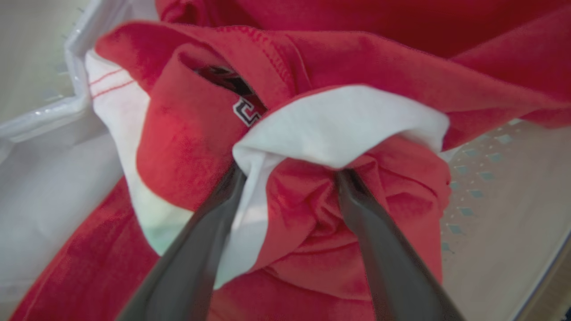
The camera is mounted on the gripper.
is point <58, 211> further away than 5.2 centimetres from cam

yep

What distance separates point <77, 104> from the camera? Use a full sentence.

The camera is separated from point <77, 104> by 10.3 centimetres.

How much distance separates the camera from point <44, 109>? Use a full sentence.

Point <44, 109> has a depth from the camera of 9.6 centimetres.

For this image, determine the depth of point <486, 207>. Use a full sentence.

The photo places point <486, 207> at a depth of 11.8 centimetres.

